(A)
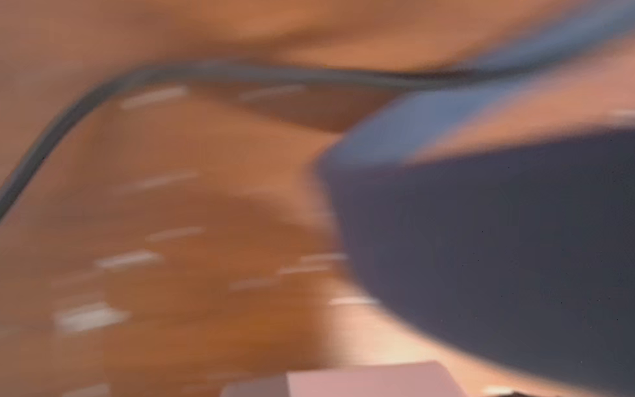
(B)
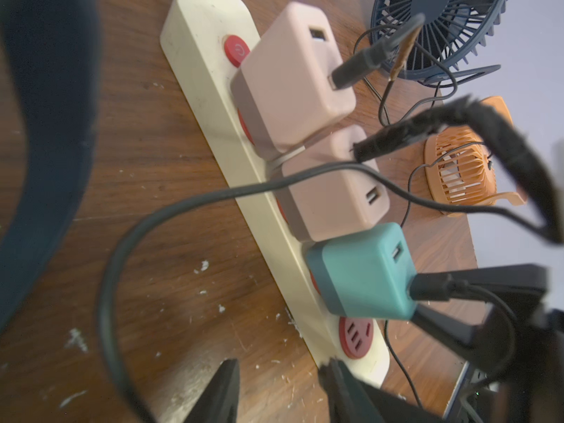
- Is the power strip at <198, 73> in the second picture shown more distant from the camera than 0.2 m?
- No.
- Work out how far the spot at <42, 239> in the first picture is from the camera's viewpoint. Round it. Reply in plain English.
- About 0.09 m from the camera.
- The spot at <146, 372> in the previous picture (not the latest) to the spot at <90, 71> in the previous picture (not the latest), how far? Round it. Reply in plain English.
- They're about 0.06 m apart.
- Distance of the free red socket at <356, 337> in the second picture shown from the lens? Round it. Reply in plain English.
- 0.15 m or so.
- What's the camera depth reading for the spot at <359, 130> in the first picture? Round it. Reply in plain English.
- It's about 0.12 m away.
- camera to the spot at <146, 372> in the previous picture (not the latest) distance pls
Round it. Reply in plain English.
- Around 0.10 m.
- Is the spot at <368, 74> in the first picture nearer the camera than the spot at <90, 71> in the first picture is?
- No.
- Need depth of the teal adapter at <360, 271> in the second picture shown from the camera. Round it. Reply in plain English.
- Somewhere near 0.12 m.
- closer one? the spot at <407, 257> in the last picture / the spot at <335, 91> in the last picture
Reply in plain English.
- The spot at <335, 91> in the last picture is the nearer one.
